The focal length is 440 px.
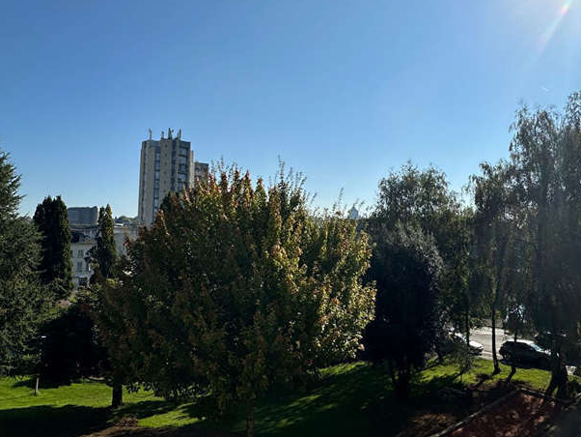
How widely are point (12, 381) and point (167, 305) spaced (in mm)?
22518

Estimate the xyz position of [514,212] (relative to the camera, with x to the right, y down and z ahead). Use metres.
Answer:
(12.47, -0.42, 24.95)

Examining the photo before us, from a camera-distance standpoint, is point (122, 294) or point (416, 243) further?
point (416, 243)

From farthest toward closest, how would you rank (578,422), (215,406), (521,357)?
(521,357) > (578,422) > (215,406)

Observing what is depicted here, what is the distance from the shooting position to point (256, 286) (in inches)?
564

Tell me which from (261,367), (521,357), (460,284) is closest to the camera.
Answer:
(261,367)

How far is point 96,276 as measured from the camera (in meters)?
18.1

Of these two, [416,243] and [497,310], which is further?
[497,310]

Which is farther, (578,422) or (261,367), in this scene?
(578,422)

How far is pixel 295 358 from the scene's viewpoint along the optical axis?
13961mm

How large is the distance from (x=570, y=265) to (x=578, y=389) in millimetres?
8059

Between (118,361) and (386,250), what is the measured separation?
42.6 ft

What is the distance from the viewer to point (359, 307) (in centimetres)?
1628

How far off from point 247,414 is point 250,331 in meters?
4.39

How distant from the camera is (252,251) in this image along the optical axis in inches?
568

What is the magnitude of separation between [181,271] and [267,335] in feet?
12.5

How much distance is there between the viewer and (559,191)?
2299cm

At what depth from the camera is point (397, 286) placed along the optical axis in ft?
69.4

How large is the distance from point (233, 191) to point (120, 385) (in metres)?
10.7

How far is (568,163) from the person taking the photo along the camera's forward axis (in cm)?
2276

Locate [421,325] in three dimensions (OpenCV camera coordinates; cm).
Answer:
(602, 486, 2109)

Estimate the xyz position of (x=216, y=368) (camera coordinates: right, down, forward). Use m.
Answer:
(-2.24, 4.47, 13.68)

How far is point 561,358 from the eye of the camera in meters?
23.8
